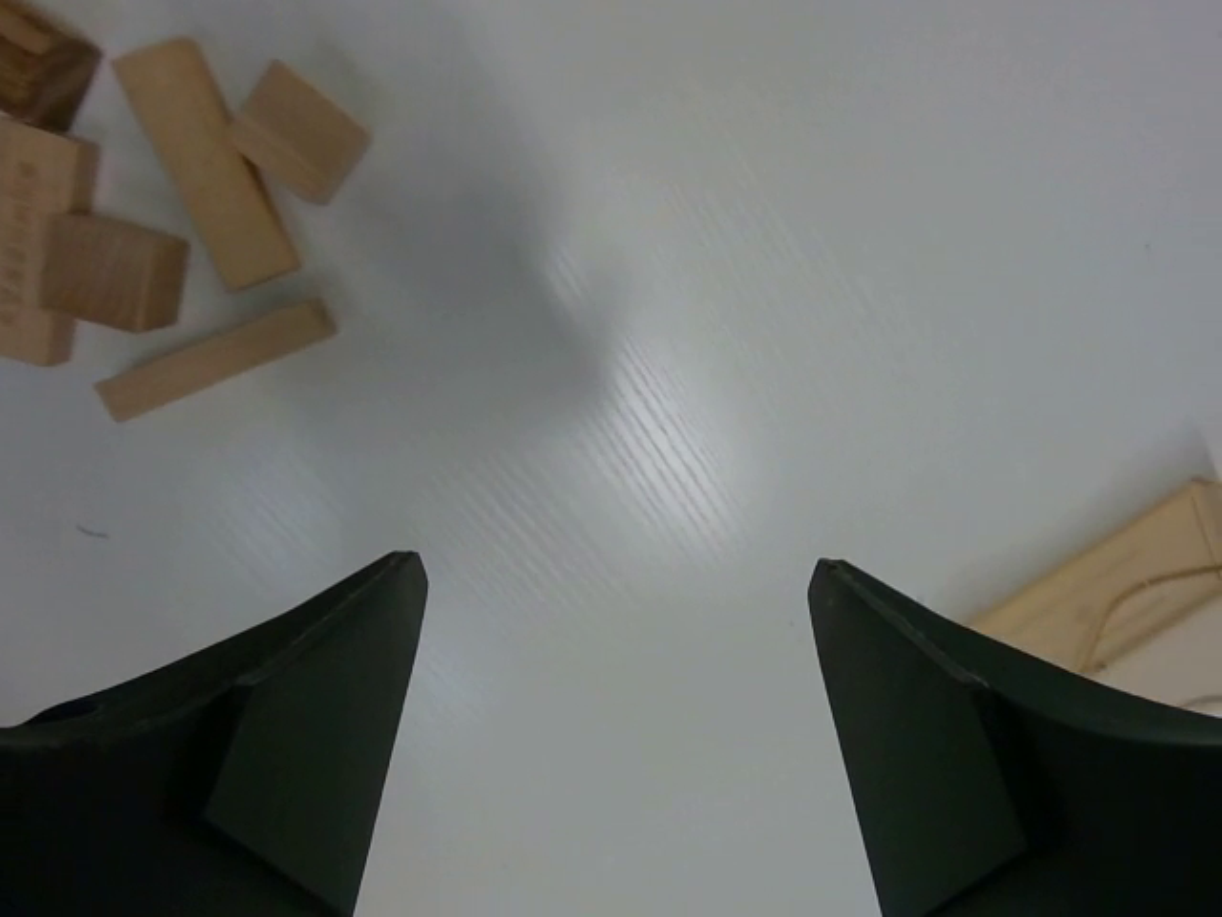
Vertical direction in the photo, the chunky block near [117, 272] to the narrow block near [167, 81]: up.
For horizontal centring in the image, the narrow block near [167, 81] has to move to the right.
